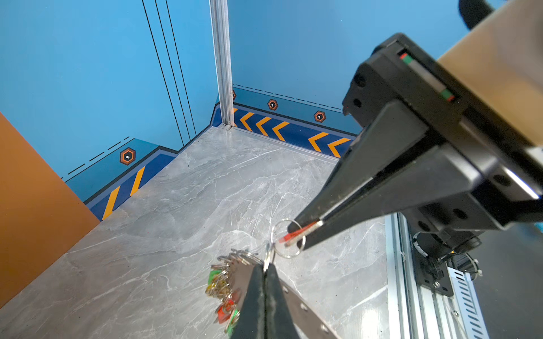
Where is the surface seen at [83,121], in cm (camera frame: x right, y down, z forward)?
(-38.6, -9.0, 40.7)

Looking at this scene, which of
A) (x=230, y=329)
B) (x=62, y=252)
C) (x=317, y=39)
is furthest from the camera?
(x=317, y=39)

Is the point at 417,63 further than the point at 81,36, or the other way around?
the point at 81,36

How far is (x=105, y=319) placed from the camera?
360mm

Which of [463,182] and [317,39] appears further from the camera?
[317,39]

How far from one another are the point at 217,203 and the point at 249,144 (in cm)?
28.4

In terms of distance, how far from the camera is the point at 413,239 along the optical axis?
0.499 metres

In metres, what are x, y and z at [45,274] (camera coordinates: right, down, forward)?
(-0.469, 0.218, 0.406)

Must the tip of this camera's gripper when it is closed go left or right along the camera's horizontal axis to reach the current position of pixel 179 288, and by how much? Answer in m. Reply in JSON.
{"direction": "left", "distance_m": 0.178}

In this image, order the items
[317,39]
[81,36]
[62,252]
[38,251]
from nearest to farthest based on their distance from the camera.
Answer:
[81,36]
[38,251]
[62,252]
[317,39]

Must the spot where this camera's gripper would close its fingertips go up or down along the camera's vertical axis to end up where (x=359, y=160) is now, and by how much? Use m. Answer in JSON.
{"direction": "up", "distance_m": 0.053}

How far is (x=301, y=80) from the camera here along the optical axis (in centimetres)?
68.8

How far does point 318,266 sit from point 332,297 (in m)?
0.060

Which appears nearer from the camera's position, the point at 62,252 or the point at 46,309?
the point at 46,309

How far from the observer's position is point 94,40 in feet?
1.268

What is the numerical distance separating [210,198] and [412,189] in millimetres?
542

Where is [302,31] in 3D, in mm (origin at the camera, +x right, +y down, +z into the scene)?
(119, -396, 601)

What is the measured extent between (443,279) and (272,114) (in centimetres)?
69.9

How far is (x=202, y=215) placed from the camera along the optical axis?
527mm

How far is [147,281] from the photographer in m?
0.408

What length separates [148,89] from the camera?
52.5 centimetres

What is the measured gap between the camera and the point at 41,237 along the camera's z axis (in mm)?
394

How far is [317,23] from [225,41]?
0.328m

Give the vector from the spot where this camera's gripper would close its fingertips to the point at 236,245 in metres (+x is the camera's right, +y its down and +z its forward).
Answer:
(-0.071, 0.133, 0.379)

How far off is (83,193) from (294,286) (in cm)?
52.1

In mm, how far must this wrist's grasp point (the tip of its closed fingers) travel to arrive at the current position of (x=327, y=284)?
408

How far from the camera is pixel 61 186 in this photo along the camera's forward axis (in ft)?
1.316
